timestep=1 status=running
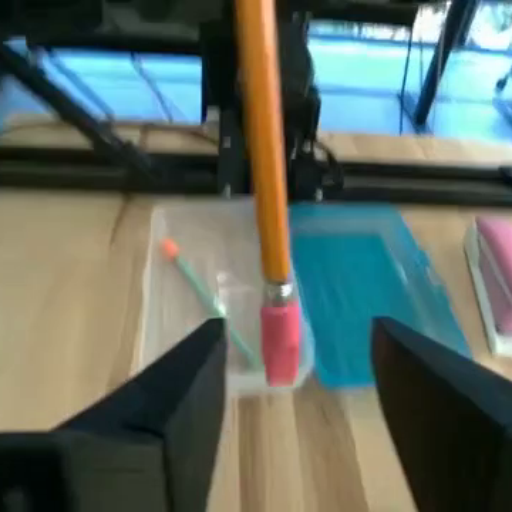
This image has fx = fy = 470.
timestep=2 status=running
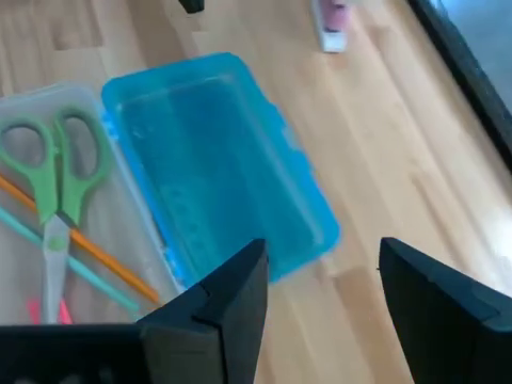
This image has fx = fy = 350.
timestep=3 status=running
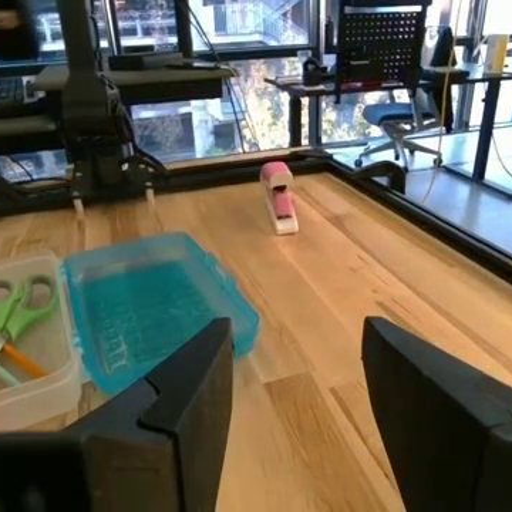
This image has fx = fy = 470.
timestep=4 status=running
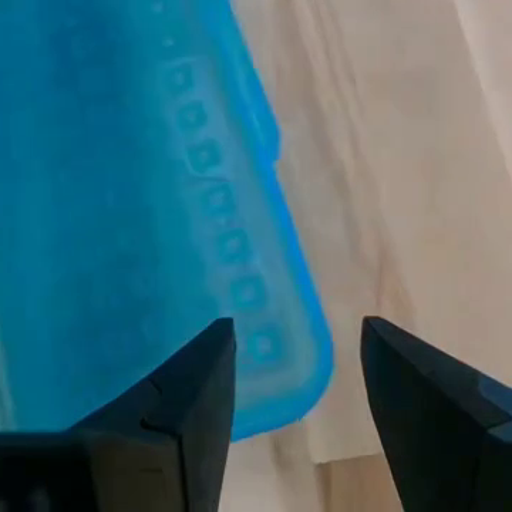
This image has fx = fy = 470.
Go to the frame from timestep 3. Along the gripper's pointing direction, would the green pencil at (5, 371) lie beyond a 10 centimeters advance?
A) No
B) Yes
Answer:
B) Yes
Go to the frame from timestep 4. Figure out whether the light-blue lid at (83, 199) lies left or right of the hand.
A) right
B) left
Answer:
B) left
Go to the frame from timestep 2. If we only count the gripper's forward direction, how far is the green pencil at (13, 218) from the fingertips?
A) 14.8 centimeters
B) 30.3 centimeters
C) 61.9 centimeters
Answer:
A) 14.8 centimeters
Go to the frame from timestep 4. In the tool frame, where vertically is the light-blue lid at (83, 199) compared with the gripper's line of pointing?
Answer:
Up 1.3 centimeters
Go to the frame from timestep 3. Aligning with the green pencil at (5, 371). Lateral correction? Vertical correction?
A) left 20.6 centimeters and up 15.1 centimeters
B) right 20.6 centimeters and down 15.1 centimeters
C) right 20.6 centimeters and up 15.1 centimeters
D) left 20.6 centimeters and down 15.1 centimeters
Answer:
D) left 20.6 centimeters and down 15.1 centimeters
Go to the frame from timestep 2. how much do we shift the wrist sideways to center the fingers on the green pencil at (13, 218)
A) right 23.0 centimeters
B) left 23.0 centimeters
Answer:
B) left 23.0 centimeters
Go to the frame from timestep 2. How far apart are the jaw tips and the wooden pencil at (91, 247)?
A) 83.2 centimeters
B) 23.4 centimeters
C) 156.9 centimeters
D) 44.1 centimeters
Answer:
B) 23.4 centimeters
